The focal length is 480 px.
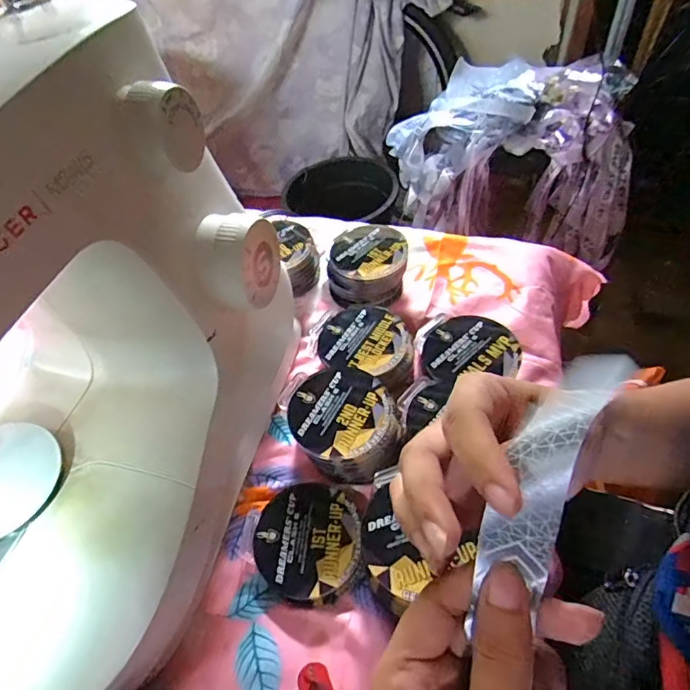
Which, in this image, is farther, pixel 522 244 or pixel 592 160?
pixel 592 160

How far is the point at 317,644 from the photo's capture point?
0.981 ft

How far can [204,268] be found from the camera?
0.323 m

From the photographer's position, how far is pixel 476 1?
1300mm

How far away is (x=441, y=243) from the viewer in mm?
509

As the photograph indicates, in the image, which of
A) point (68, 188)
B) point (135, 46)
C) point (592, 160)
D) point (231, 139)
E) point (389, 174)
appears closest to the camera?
point (68, 188)

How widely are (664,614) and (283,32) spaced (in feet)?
4.966

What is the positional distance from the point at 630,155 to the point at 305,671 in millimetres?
1048

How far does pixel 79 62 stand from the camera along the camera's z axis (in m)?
0.236

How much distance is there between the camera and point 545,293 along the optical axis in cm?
45.2

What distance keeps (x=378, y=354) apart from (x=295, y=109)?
132.3 centimetres

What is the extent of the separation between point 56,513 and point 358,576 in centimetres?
18.9

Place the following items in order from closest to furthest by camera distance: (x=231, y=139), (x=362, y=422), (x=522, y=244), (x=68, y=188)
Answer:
(x=68, y=188)
(x=362, y=422)
(x=522, y=244)
(x=231, y=139)

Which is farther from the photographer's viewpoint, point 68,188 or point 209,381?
point 209,381

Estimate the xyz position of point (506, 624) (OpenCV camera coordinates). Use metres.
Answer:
(0.056, 0.097, 0.168)

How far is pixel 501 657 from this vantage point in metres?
0.164

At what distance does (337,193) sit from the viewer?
1370 mm

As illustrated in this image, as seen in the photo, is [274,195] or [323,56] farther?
[274,195]

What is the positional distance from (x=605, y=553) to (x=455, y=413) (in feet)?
1.257

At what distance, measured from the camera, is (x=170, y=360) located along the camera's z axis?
0.329 metres

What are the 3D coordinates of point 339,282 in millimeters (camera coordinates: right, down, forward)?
(-5, -60, 464)

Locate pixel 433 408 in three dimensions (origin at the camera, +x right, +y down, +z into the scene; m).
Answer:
(0.063, 0.045, 0.346)

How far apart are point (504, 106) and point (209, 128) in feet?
3.316
